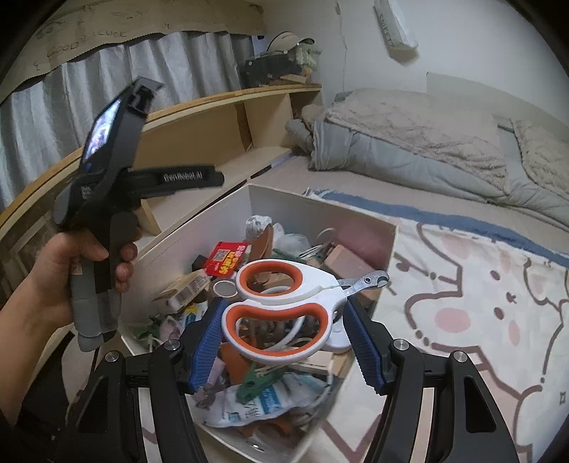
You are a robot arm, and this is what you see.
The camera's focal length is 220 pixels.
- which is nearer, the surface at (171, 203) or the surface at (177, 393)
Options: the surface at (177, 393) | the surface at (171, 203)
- the surface at (177, 393)
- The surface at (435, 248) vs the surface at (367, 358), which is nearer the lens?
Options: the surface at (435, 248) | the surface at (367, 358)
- the surface at (367, 358)
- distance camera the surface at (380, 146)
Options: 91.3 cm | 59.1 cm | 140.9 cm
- 59.1 cm
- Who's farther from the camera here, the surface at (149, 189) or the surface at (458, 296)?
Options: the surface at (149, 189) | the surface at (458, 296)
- the surface at (458, 296)
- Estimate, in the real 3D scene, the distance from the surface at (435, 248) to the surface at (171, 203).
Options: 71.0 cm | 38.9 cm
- 71.0 cm
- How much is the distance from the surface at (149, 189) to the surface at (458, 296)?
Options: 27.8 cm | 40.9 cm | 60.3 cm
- 40.9 cm
